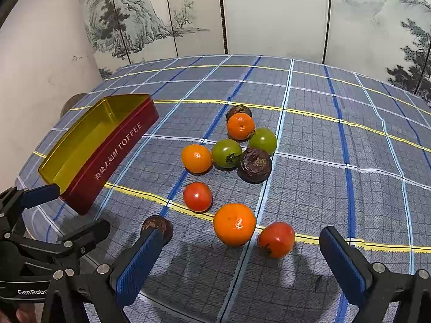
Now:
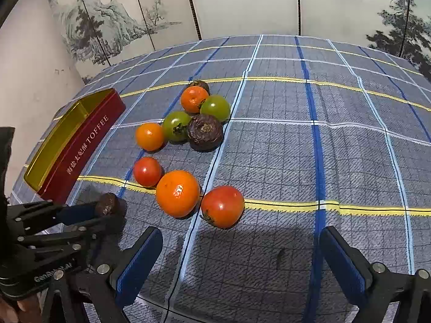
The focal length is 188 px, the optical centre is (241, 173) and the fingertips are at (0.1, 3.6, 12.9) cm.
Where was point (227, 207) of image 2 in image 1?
[283, 241]
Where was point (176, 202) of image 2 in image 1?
[238, 234]
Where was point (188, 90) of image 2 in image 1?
[236, 117]
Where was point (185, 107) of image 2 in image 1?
[231, 133]
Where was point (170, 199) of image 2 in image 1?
[231, 230]
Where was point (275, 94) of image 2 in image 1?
[313, 131]
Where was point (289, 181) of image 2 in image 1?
[327, 220]
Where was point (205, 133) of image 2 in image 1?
[258, 167]
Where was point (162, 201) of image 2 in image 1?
[223, 231]
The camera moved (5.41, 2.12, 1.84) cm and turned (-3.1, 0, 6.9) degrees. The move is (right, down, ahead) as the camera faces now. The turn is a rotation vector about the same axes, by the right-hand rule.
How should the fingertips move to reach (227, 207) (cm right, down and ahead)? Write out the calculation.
In image 1: (283, 241)
Lens distortion: too large to triangulate
Depth ≈ 13.4 cm
Right of the camera = (x - centre x) · depth / focal length = (227 - 241) · 13.4 / 188 = -1.0 cm
Down from the camera = (y - centre y) · depth / focal length = (207 - 173) · 13.4 / 188 = 2.4 cm
Offset = (right, down, depth) - fingertips = (-1.0, 2.4, 13.4) - (0.1, 3.6, 12.9) = (-1.1, -1.2, 0.5) cm
Is that point where the fingertips would close? maybe
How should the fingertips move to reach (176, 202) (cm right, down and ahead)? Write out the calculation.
In image 1: (238, 234)
Lens distortion: small
Without the rotation = (238, 234) rotated by (3.1, 0, -6.9) degrees = (245, 223)
Disparity in x = 245 - 176 = 69 px
Pixels from centre = 245 - 241 = 4 px
Depth = (focal length · move right - pixels from centre · move ahead) / disparity = (188 · 5.41 - 4 · 1.84) / 69 = (1017.08 - 7.36) / 69 = 1009.72 / 69 = 14.6 cm
Right of the camera ≈ -5.3 cm
Down from the camera ≈ 2.4 cm
Offset = (right, down, depth) - fingertips = (-5.3, 2.4, 14.6) - (0.1, 3.6, 12.9) = (-5.4, -1.2, 1.7) cm
Is that point where the fingertips would close? no
